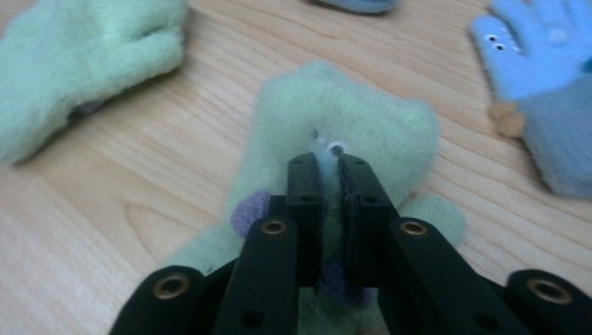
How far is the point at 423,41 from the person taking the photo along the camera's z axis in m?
0.16

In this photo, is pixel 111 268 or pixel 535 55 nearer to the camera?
pixel 111 268

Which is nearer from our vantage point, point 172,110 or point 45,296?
point 45,296

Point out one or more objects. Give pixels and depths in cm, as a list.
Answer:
- green mitten (349, 116): 9.6 cm

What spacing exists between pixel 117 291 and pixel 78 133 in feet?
0.24

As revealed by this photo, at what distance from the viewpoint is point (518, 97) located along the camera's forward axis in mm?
134

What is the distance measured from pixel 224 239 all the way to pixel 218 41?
0.370ft

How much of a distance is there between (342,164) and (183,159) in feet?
0.24

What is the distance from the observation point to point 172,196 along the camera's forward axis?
0.12 meters

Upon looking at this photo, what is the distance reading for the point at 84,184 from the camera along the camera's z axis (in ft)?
0.40

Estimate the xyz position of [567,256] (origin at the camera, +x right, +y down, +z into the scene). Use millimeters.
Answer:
(99, 33, 110)

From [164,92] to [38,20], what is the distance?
0.06 meters

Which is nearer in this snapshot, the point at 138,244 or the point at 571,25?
the point at 138,244

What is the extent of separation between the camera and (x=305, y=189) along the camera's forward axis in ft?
0.25

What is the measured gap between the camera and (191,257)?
96 mm

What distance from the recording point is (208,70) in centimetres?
15.2

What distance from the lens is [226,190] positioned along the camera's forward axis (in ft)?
0.40

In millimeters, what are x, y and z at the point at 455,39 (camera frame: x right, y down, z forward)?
(88, -70, 165)
